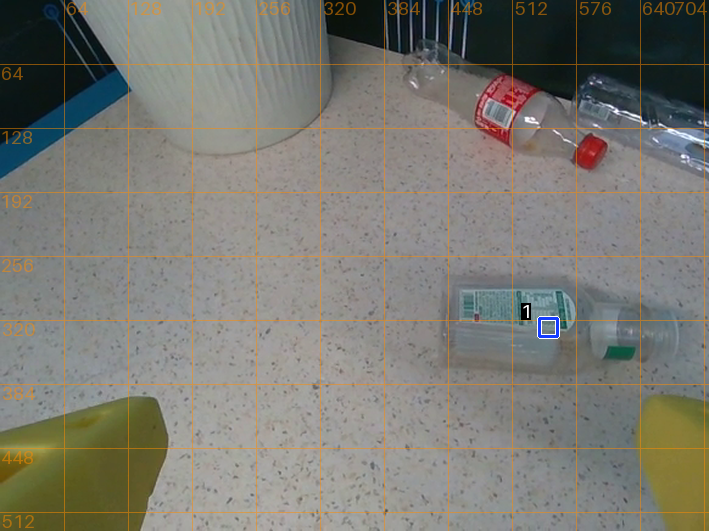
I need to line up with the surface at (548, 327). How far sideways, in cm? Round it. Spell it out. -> Right by ten centimetres
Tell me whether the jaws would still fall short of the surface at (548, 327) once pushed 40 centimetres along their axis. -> No
